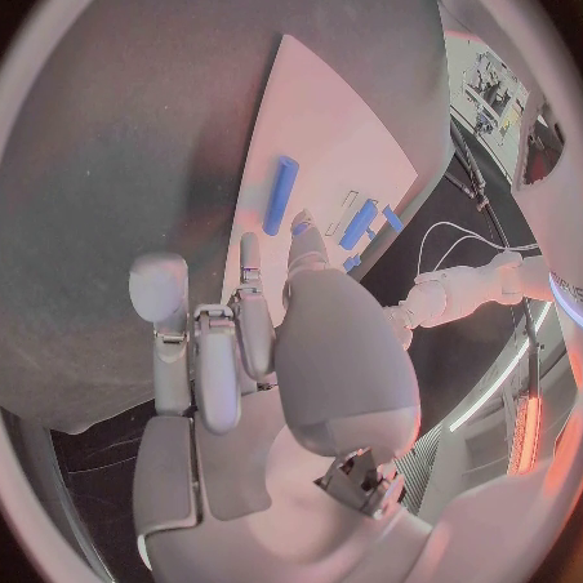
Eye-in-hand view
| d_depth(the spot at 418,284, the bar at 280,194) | 30 cm. |
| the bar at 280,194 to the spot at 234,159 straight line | 4 cm. |
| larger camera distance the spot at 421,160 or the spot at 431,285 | The spot at 431,285. |
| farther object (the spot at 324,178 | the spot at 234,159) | The spot at 324,178. |
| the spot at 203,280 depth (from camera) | 15 cm. |
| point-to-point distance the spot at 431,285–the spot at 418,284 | 4 cm. |
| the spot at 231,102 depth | 6 cm. |
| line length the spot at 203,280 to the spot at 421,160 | 41 cm. |
